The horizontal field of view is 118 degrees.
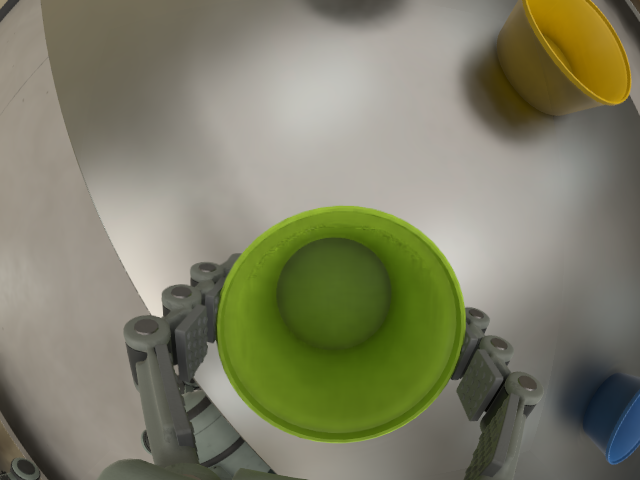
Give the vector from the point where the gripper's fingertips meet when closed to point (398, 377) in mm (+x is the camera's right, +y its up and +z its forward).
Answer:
(28, -38, -8)

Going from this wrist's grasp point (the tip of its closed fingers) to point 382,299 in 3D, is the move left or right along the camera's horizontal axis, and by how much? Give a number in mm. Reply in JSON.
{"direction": "right", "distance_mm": 31}

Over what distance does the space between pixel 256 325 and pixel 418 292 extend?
0.08 m

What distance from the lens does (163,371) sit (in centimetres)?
6.7

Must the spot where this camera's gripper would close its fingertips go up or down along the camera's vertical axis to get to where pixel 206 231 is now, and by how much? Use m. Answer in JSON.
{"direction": "up", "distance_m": 0.036}

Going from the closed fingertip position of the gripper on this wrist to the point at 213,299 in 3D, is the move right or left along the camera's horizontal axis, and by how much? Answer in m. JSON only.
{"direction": "left", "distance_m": 0.049}

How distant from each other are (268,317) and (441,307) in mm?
96

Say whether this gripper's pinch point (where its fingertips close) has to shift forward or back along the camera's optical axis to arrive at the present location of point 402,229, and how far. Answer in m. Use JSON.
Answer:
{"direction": "back", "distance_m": 0.030}

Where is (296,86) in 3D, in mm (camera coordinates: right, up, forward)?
(-22, 145, 270)

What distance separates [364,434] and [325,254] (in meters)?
0.11

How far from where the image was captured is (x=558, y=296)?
274mm

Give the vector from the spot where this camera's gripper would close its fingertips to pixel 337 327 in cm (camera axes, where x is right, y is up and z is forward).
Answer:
(0.1, -2.9, 5.2)

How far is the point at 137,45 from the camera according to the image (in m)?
0.27

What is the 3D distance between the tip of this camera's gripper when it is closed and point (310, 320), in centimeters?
5.9

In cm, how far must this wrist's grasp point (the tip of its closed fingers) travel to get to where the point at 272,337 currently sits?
4.9

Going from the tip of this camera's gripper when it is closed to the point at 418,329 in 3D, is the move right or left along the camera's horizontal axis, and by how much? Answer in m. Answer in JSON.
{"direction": "right", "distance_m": 0.039}

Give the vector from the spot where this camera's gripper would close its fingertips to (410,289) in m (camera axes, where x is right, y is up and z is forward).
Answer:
(0.038, 0.002, 0.014)

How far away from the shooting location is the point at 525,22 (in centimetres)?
19.3

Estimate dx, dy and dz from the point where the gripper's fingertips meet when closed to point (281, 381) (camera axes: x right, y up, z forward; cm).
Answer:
(-2.9, -4.0, -0.7)

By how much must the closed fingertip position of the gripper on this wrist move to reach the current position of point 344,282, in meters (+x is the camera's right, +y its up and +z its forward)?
(0.005, 0.001, 0.051)
